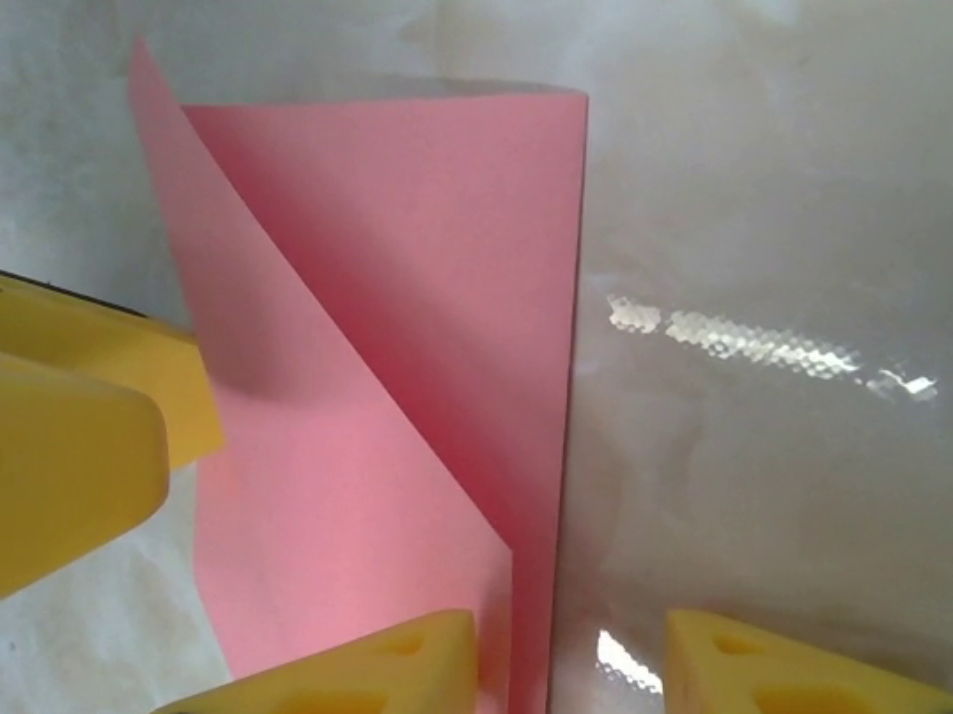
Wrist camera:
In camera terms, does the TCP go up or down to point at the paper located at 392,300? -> up
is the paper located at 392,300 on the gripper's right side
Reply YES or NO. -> NO
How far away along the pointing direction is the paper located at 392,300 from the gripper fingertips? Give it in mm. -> 40
